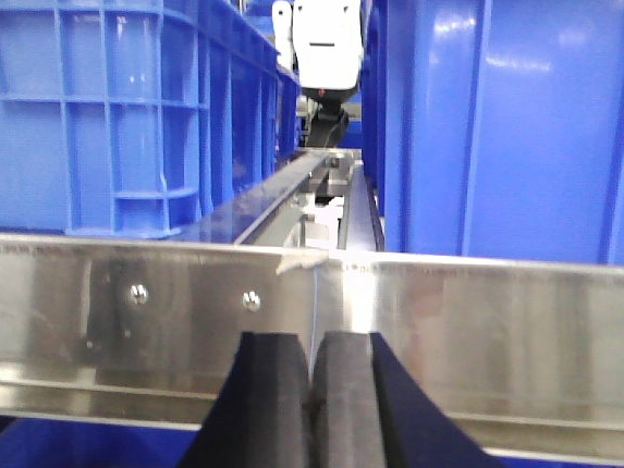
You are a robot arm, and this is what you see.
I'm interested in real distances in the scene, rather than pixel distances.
how far away is the spot at pixel (252, 180) from the spot at pixel (32, 172)
Around 0.282 metres.
how far away is the spot at pixel (443, 452) from the spot at pixel (572, 397)
Around 0.218 metres.
how far away is the spot at pixel (256, 347) from the spot at pixel (448, 44)
Around 0.195 metres.
How far is the spot at pixel (252, 180) from where the picture was taken?
I'd say 0.583 metres.
I'm trying to tell which is farther from the camera, the spot at pixel (32, 172) or the spot at pixel (277, 271).
The more distant is the spot at pixel (32, 172).
What is the distance between the camera and the spot at pixel (443, 452)?
Around 0.074 metres.
What's nearer the camera in this picture, the spot at pixel (572, 397) or the spot at pixel (256, 347)?
The spot at pixel (256, 347) is closest.
